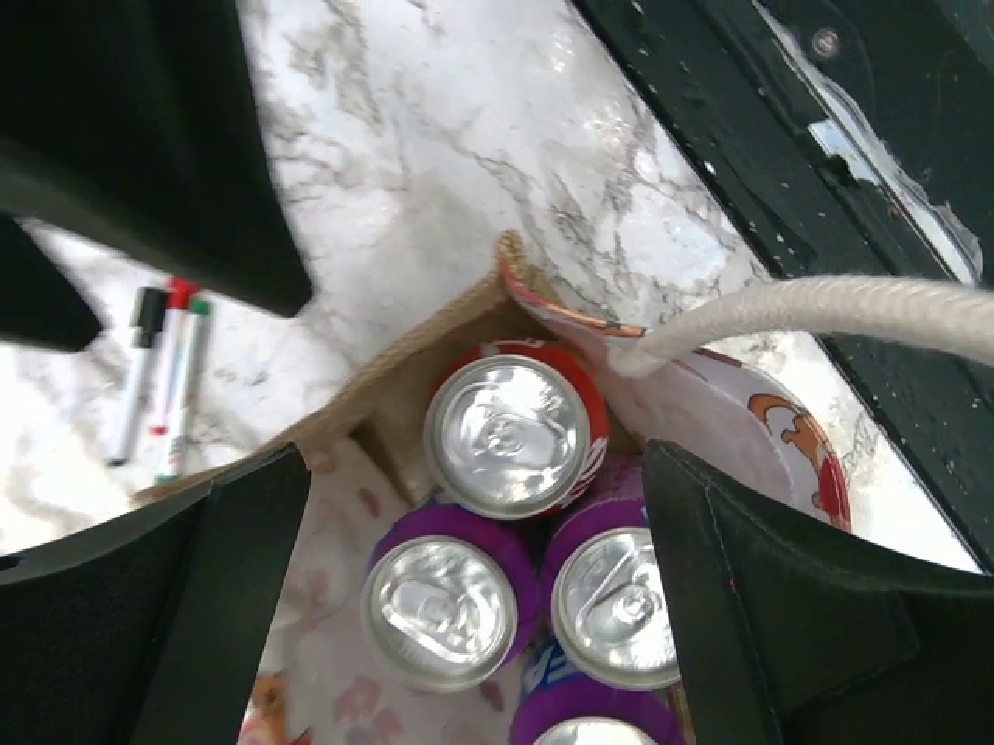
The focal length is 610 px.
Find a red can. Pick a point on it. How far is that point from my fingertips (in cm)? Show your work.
Where the fingertips would meet: at (473, 456), depth ≈ 14.9 cm
Red can: at (513, 433), depth ≈ 19.8 cm
Forward = object depth − fingertip depth = 19.8 − 14.9 = 4.9 cm
Right of the fingertips ≈ 1.1 cm
Down from the fingertips ≈ -0.1 cm
Straight-line distance = √(forward² + right² + down²) = √(4.9² + 1.1² + (-0.1)²) = 5.0 cm
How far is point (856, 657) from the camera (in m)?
0.061
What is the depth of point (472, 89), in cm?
30.9
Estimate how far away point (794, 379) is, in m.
0.295
